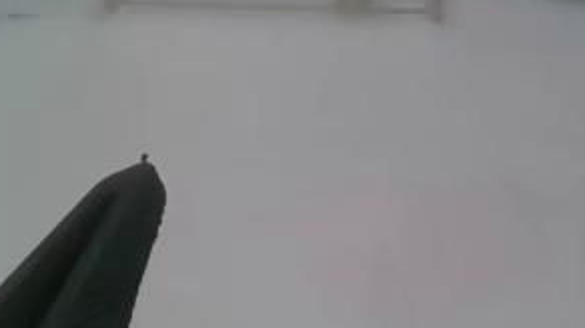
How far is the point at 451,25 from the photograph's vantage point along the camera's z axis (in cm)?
46.0

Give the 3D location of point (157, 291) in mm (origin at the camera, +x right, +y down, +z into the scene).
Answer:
(-58, 56, 287)

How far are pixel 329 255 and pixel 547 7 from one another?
295 mm

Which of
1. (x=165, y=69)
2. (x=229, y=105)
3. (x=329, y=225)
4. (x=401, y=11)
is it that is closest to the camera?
(x=329, y=225)

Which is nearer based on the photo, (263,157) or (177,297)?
(177,297)

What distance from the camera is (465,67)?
1.372 ft

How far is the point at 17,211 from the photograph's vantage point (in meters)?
0.330

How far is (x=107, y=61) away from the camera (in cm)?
43.5

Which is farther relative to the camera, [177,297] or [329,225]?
[329,225]

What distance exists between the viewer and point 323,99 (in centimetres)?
39.5

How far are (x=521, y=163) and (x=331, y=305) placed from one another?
142 millimetres

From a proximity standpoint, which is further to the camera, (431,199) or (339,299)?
(431,199)

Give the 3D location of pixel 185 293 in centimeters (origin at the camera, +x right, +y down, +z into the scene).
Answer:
(-4.6, 5.7, 28.5)

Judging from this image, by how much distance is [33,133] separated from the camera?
37.9cm

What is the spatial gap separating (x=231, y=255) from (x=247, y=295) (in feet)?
0.083

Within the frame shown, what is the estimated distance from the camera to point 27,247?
0.308 m

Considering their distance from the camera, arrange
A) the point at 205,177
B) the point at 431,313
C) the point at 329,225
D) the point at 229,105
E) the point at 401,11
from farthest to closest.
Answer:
the point at 401,11 > the point at 229,105 > the point at 205,177 > the point at 329,225 > the point at 431,313

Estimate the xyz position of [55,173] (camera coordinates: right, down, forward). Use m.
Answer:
(-0.122, 0.006, 0.351)

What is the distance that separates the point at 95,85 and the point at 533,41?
11.34 inches

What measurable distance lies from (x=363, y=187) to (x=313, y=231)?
0.040 m

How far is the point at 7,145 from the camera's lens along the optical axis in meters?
0.371

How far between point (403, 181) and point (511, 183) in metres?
0.057

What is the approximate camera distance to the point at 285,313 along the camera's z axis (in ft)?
0.899
